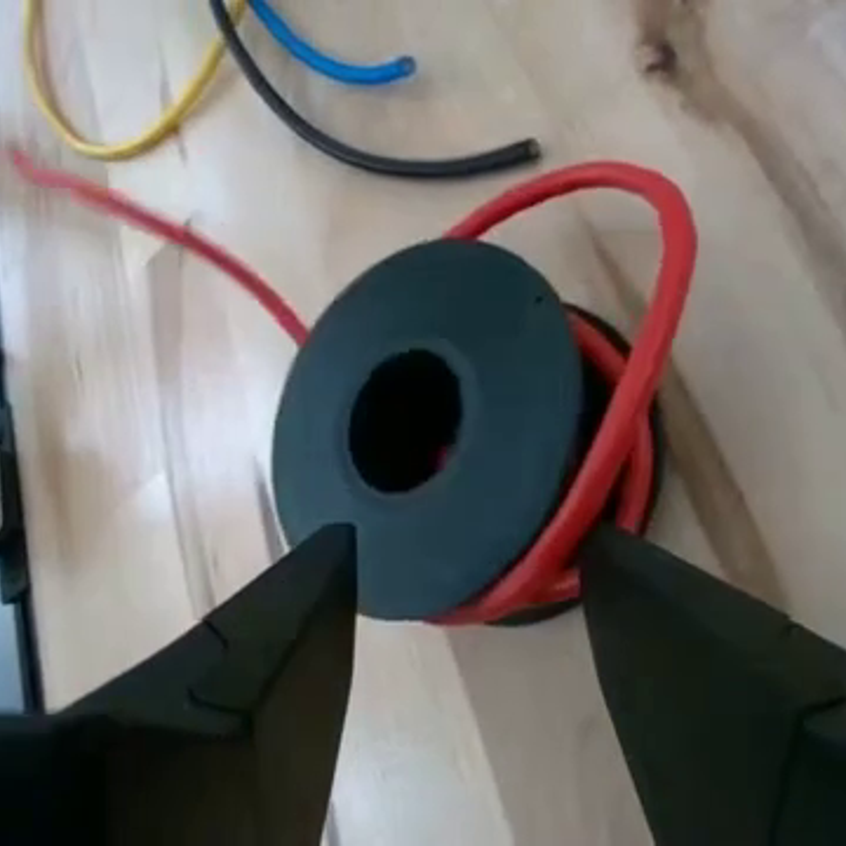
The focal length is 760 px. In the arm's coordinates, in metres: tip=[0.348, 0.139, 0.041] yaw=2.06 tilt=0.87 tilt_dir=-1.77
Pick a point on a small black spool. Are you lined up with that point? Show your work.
Small black spool: pixel (442, 403)
Where the gripper would land, going straight down: (514, 545)
Error right in the image ≈ -0.022 m
Error up in the image ≈ 0.025 m
Image right, in the arm's axes = (cos(yaw), sin(yaw)) = (cos(2.06), sin(2.06)) = (-0.470, 0.883)
Image up, in the arm's axes = (-sin(yaw), cos(yaw)) = (-0.883, -0.470)
Move = error right × image right + error up × image up = -0.022 × (-0.470, 0.883) + 0.025 × (-0.883, -0.470) = (-0.012, -0.031) m
Target = tip + move = (0.348, 0.139) + (-0.012, -0.031) = (0.336, 0.108) m
Distance to move = √((-0.012)² + (-0.031)²) = 0.033 m
Lined up (within 0.02 m)? 0.033 ≥ 0.02, so no
